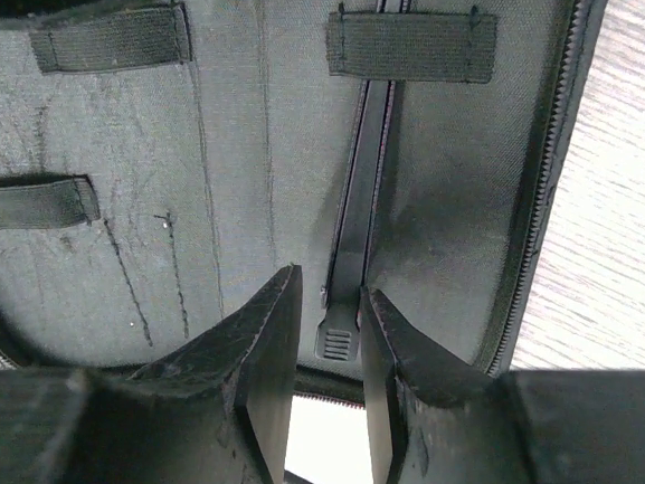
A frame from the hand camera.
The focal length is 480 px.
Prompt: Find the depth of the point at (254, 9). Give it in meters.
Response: 0.131

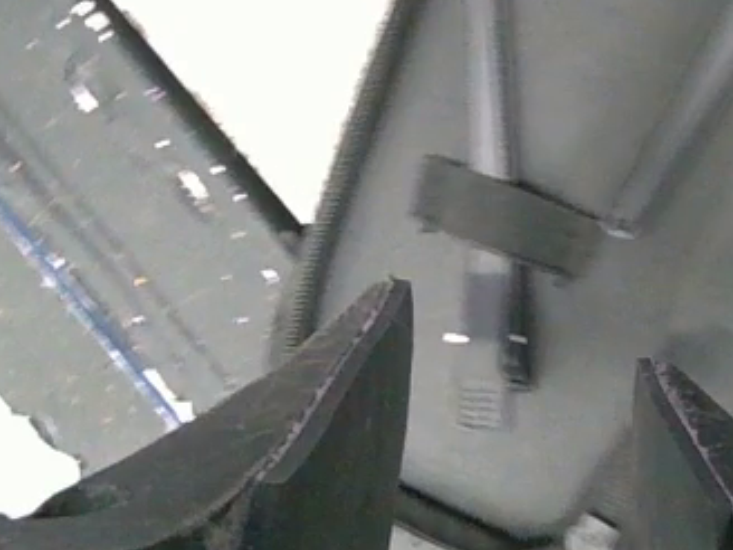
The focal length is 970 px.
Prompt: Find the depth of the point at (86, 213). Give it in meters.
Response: 0.280

